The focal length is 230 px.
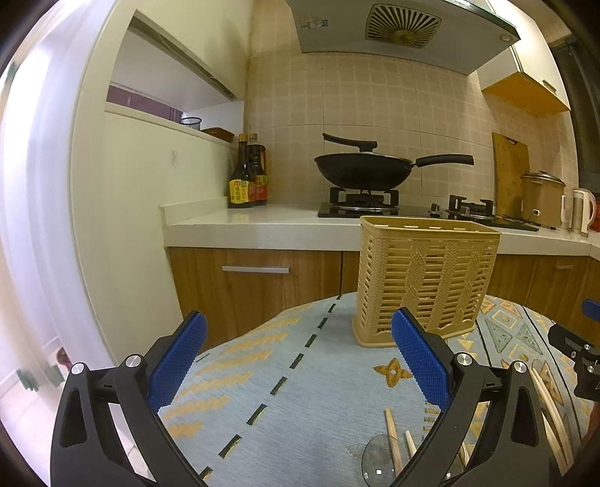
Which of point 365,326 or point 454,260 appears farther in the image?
point 365,326

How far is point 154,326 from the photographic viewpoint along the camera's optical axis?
0.42 meters

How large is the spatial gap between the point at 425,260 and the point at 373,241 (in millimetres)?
61

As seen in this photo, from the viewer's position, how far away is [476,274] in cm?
22.4

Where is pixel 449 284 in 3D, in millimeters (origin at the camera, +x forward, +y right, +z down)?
(225, 173, 42)

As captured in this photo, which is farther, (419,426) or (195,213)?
(195,213)

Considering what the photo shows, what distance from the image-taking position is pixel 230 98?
0.85 m

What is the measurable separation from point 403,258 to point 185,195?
55.5 centimetres

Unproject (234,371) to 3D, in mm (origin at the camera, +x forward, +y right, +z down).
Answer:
(214, -69, 132)

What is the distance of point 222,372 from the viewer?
21.0cm

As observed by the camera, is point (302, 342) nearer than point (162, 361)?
No

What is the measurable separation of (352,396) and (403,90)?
1.18 m

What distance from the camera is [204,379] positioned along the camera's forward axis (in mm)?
197

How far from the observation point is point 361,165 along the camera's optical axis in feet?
1.90

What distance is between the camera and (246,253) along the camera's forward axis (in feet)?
1.52

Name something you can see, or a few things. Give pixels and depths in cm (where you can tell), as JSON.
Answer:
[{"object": "kitchen counter", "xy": [263, 225], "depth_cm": 43.8}, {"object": "white wall column", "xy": [113, 225], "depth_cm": 31.2}, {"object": "tan slotted utensil basket", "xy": [426, 279], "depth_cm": 22.3}, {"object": "spoon", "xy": [377, 459]}]

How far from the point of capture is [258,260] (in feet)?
1.53

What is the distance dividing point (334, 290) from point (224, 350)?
279 millimetres
